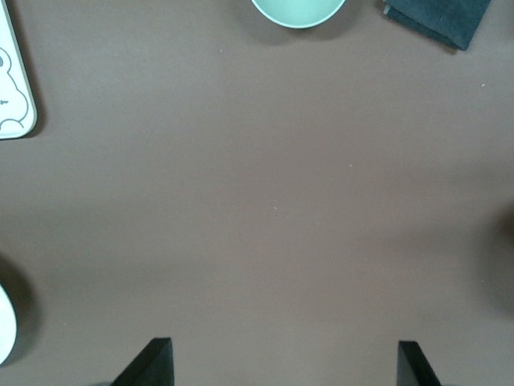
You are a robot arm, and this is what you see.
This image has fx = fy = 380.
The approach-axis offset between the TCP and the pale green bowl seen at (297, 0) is 32.1 cm.
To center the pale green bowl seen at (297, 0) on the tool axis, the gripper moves 0.6 cm left and 27.3 cm up.
